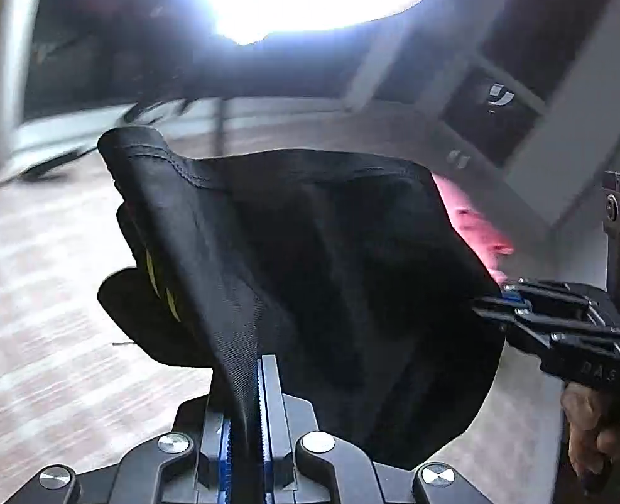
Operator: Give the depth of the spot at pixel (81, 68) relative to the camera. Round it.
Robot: 35 cm
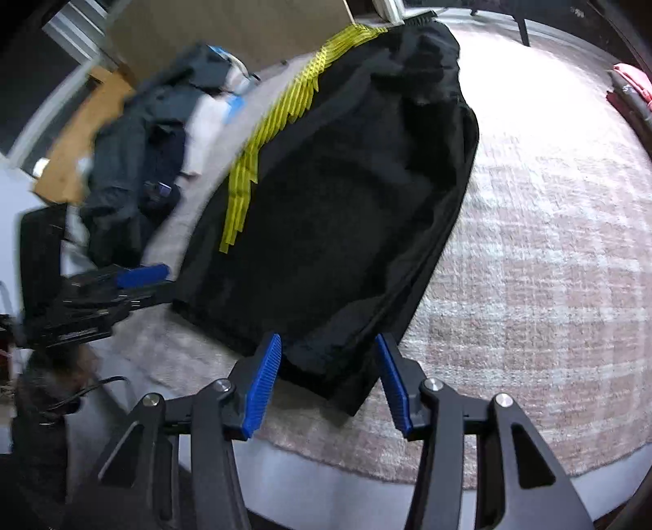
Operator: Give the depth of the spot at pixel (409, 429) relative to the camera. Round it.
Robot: 6 cm
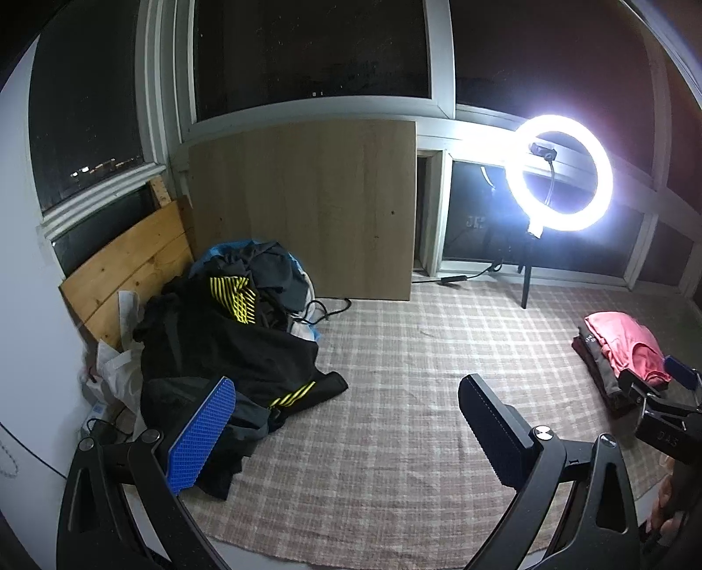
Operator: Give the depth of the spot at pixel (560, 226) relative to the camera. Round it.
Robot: 45 cm
